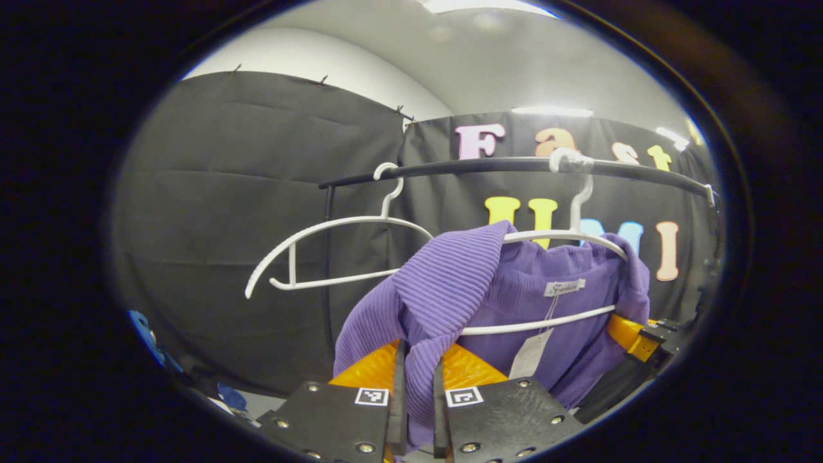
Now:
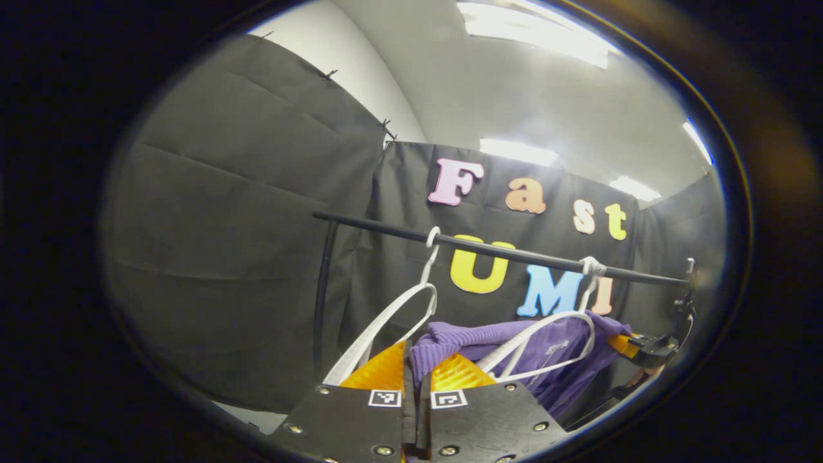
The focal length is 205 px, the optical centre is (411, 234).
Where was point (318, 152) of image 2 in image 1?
[335, 146]
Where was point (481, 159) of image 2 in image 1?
[500, 119]
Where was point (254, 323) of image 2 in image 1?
[293, 302]
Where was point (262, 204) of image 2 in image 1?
[290, 197]
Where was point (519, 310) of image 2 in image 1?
hidden
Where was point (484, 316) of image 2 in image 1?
hidden
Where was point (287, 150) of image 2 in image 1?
[304, 149]
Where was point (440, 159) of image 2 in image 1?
[458, 128]
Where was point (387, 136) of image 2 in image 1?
[405, 120]
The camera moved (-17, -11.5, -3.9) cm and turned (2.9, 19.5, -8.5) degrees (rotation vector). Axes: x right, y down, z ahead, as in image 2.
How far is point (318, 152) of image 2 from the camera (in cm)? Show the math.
Match in image 1: (335, 146)
Lens distortion: too large to triangulate
Depth ≈ 79.5 cm
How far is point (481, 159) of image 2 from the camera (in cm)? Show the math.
Match in image 1: (500, 119)
Lens distortion: too large to triangulate
Depth ≈ 114.5 cm
